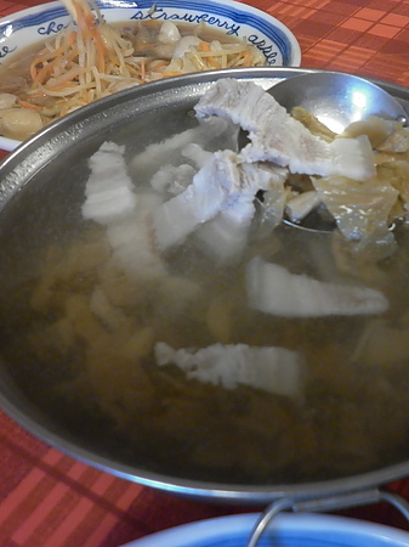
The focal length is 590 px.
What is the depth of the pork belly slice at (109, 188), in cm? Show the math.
Edges: (113, 142), (102, 224)
Physical size ≈ 4.4 cm
Apparent size = sqrt((113 - 102)^2 + (224 - 142)^2) = 83 px
Distance from the camera = focal length * physical size / apparent size = 590 * 4.4 / 83 = 31.3 cm
